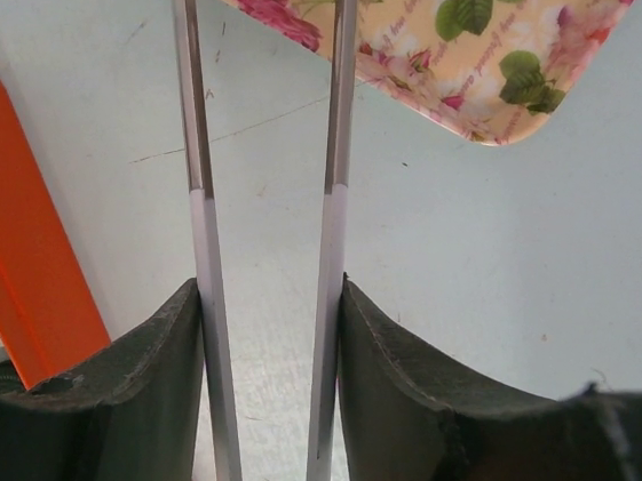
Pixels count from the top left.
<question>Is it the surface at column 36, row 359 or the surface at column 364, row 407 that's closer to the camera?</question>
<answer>Pretty sure it's the surface at column 364, row 407.</answer>
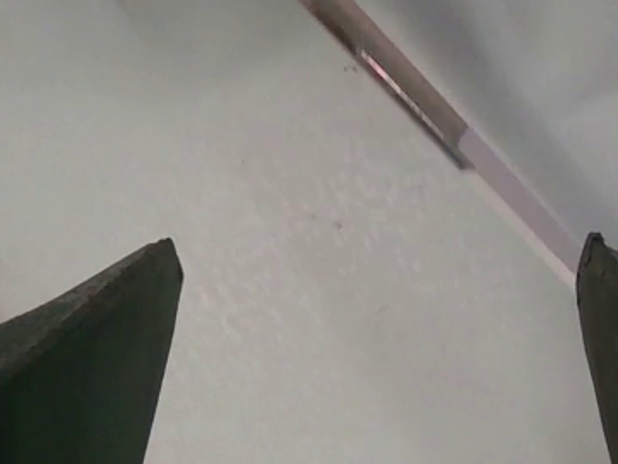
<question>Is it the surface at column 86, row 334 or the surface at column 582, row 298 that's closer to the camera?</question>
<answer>Pretty sure it's the surface at column 86, row 334.</answer>
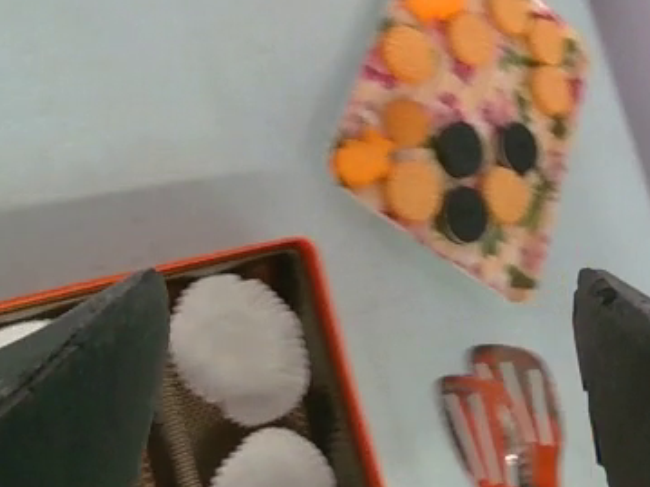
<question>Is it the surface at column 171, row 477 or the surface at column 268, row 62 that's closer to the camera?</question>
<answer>Pretty sure it's the surface at column 171, row 477.</answer>
